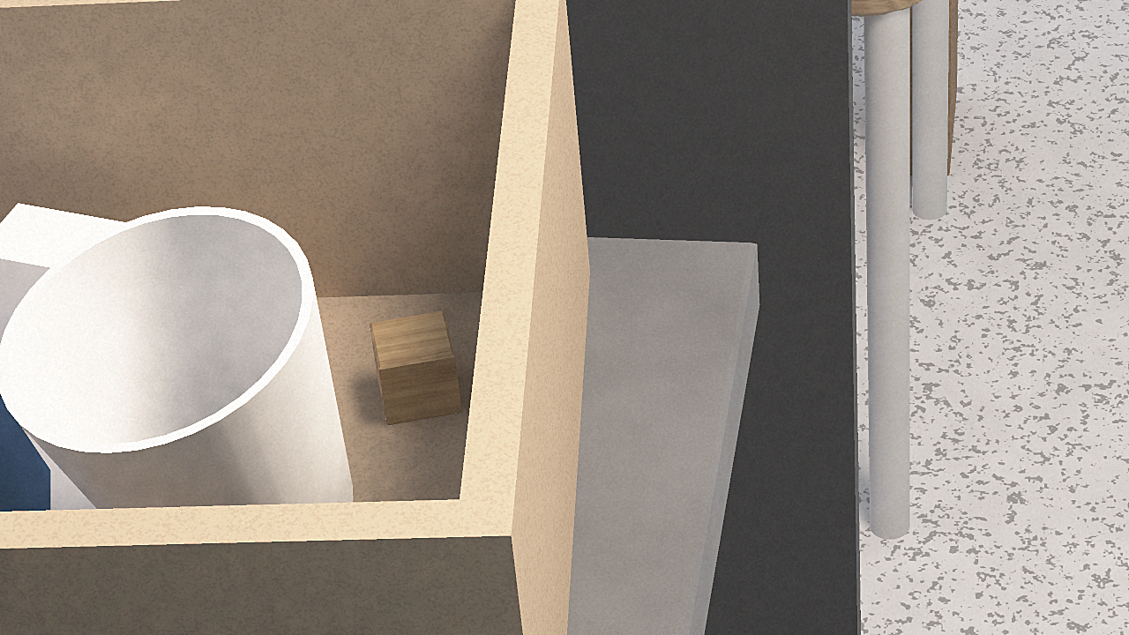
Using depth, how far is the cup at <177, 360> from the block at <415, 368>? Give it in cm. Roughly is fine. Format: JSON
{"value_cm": 9}

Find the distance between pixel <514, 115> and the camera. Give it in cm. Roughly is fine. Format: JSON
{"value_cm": 79}

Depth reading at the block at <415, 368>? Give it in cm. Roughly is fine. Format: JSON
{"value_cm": 86}

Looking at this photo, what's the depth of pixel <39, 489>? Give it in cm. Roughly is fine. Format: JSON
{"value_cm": 80}

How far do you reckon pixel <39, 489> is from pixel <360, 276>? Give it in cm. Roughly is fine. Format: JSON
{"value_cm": 16}

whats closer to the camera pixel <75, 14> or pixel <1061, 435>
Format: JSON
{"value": "pixel <75, 14>"}

